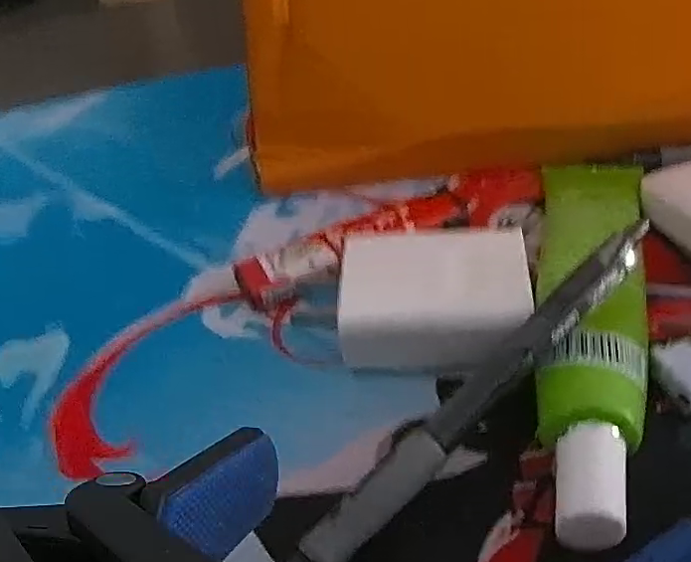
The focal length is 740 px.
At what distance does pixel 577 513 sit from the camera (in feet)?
0.490

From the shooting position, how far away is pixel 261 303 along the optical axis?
22.9cm

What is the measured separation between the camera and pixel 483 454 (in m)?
0.184

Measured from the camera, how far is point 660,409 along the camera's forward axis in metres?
0.186

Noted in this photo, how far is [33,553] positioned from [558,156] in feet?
0.763

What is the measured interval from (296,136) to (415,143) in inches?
1.66

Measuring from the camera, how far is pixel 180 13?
1.424ft

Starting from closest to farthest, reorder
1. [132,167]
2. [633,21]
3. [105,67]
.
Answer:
[633,21] → [132,167] → [105,67]

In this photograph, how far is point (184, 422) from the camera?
202mm

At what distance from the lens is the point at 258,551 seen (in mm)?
170

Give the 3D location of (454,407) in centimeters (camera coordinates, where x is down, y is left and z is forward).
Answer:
(3.0, -2.5, 17.3)

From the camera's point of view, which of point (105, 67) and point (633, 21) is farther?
point (105, 67)

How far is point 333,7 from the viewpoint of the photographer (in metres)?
0.226

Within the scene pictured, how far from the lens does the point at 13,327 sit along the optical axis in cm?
23.6

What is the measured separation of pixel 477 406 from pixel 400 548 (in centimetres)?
3.9

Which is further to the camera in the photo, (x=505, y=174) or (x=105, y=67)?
(x=105, y=67)

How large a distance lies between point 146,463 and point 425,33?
6.15 inches

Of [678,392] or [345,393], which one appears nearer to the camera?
[678,392]

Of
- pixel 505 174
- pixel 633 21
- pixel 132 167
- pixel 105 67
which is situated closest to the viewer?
pixel 633 21

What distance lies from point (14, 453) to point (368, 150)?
156 mm

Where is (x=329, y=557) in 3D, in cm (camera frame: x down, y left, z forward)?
(6.1, 0.6, 15.9)

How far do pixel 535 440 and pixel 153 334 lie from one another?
120 millimetres

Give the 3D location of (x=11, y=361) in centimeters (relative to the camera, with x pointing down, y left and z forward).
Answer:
(2.6, 11.0, 22.4)
